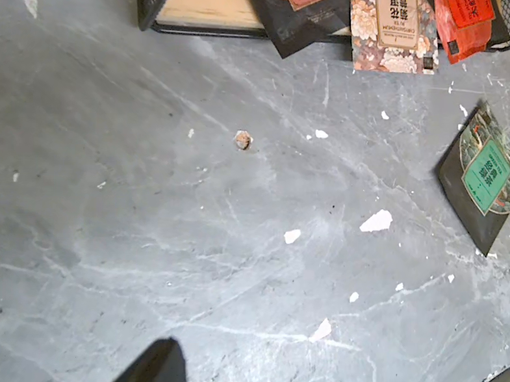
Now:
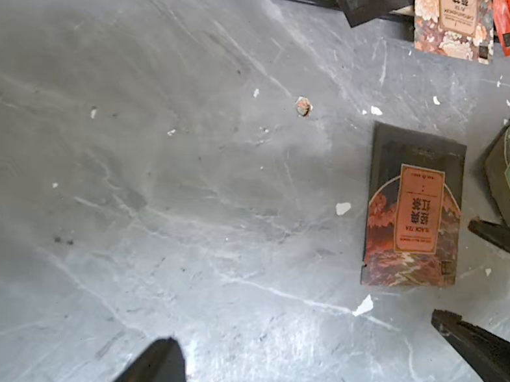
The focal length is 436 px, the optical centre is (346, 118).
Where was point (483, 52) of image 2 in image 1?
[427, 63]
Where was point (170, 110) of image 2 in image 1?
[99, 163]
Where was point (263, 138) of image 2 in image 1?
[201, 177]
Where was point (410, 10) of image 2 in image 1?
[347, 31]
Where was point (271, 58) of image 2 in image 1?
[204, 95]
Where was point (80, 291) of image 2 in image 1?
[13, 358]
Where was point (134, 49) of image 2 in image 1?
[55, 106]
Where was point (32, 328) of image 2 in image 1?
out of view
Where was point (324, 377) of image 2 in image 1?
out of view
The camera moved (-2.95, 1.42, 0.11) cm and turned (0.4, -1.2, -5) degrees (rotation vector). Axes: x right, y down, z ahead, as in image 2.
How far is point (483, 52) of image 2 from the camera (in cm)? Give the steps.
Same point in image 1: (427, 63)
Lens distortion: small
With the camera's turn undone = (427, 63) rotated by (-0.4, 1.2, 5) degrees = (441, 74)
Shift in x = 441 − 483 = -42 px
Pixels from centre = 441 − 346 = 95 px
Depth = (focal length × move right − pixels from centre × move ahead) / shift = (436 × (-2.95) − 95 × 0.11) / (-42) = (-1286.2 − 10.45) / (-42) = -1296.65 / (-42) = 30.9 cm
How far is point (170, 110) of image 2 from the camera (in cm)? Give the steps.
Same point in image 1: (99, 163)
Lens distortion: small
With the camera's turn undone = (99, 163) rotated by (-0.4, 1.2, 5) degrees = (108, 144)
Shift in x = 108 − 170 = -62 px
Pixels from centre = 108 − 346 = -238 px
Depth = (focal length × move right − pixels from centre × move ahead) / shift = (436 × (-2.95) − (-238) × 0.11) / (-62) = (-1286.2 − (-26.18)) / (-62) = -1260.02 / (-62) = 20.3 cm
